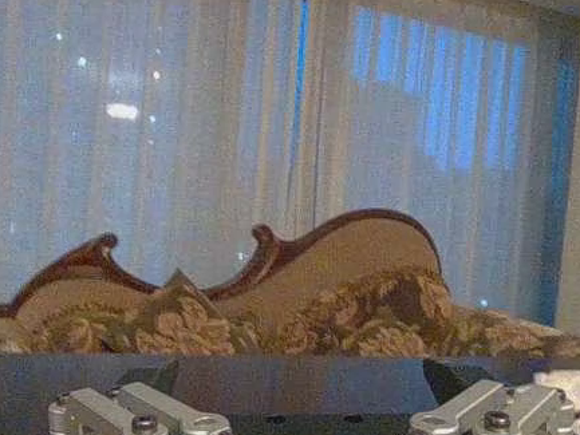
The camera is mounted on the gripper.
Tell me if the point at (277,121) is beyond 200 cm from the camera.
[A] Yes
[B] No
A
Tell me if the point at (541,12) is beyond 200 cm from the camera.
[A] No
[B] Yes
B
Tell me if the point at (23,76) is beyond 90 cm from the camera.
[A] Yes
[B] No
A
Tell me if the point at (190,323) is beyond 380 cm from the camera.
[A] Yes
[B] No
B
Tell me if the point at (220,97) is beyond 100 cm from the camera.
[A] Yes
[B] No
A
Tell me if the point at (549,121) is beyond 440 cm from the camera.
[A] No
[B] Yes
A
